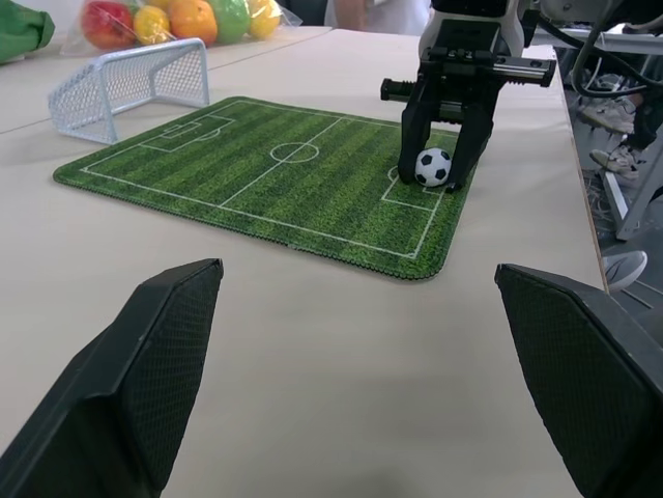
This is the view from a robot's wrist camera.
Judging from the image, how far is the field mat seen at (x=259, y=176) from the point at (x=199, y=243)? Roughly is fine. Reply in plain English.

Roughly 7cm in a straight line.

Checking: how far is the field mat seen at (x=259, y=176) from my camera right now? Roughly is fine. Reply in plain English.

I'd say 25cm.

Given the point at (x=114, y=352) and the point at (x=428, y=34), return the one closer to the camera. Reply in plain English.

The point at (x=114, y=352) is nearer.

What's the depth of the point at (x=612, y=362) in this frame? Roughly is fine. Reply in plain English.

Around 6cm.

